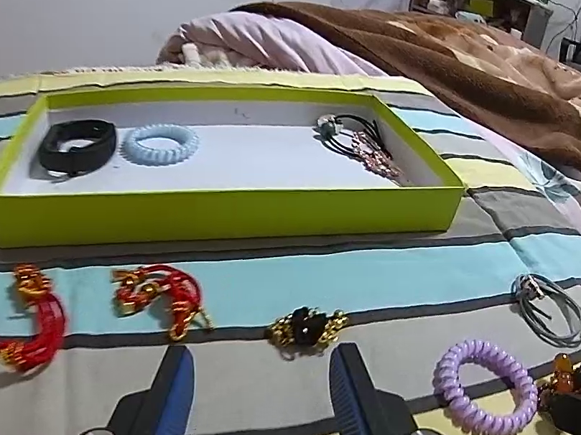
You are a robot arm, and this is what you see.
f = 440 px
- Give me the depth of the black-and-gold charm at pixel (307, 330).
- roughly 18.7 cm
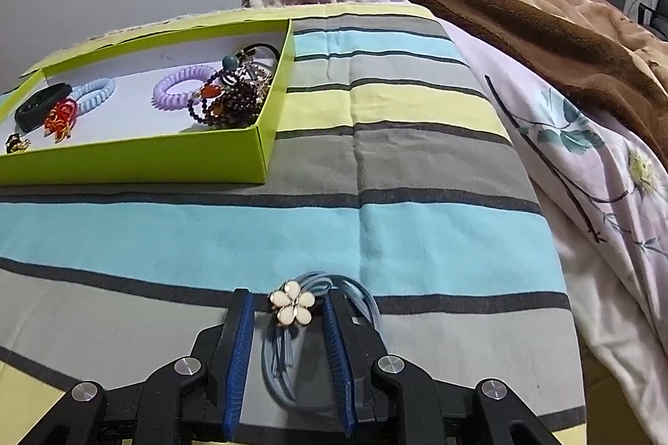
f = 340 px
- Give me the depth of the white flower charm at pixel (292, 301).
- roughly 11.5 cm
